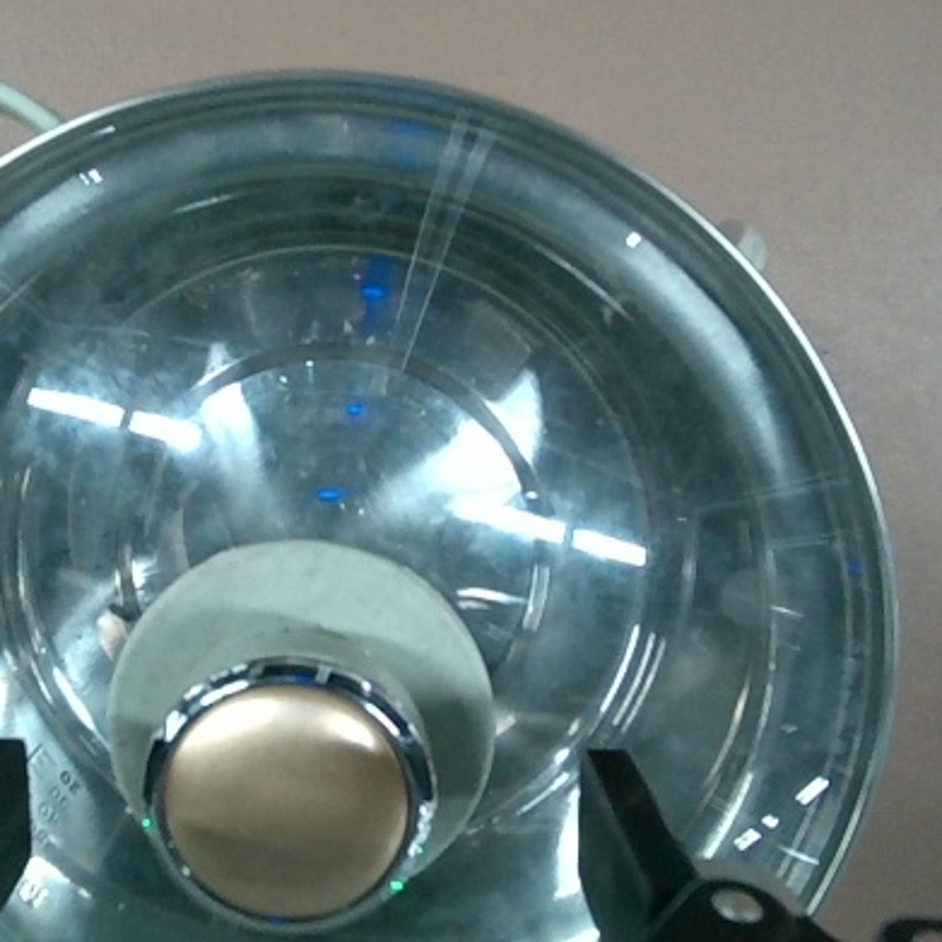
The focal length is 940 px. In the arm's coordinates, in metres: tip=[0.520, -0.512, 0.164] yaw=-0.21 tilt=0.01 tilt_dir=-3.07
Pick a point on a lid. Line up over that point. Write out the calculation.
Lid: at (333, 415)
Where the gripper would land: (305, 797)
Offset right in the picture ≈ 0.003 m
Offset up in the picture ≈ 0.063 m
Picture right, in the arm's axes = (cos(yaw), sin(yaw)) = (cos(-0.21), sin(-0.21)) = (0.978, -0.208)
Picture up, in the arm's axes = (-sin(yaw), cos(yaw)) = (0.208, 0.978)
Move = offset right * picture right + offset up * picture up = 0.003 * (0.978, -0.208) + 0.063 * (0.208, 0.978) = (0.016, 0.061) m
Target = tip + move = (0.520, -0.512) + (0.016, 0.061) = (0.536, -0.451) m
Length of the move = sqrt(0.016^2 + 0.061^2) = 0.063 m
Already lined up (within 0.02 m)? 0.063 >= 0.02, so no
